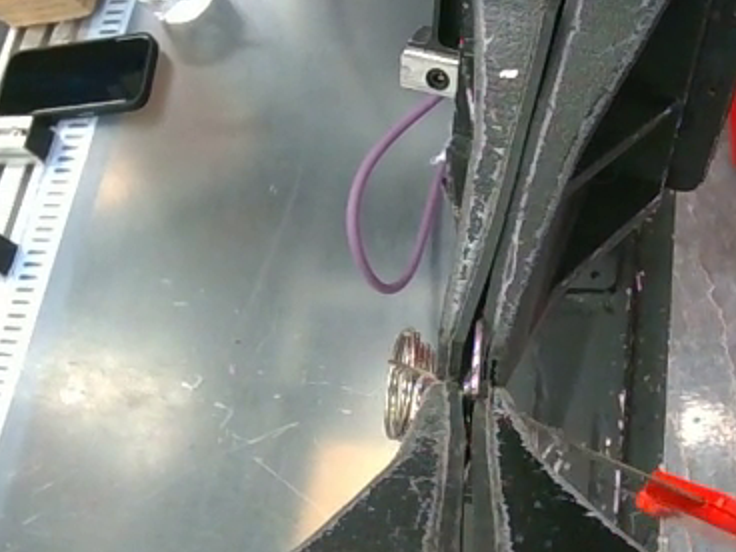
Query: From the camera, how far is the spot at 701,449?
Result: 528 mm
Query: From the camera, how far is the spot at 729,337?
Result: 550 mm
Query: From the camera, how far is the spot at 97,517?
Result: 638 mm
Query: From the camera, how far is the spot at 157,329?
Result: 686 mm
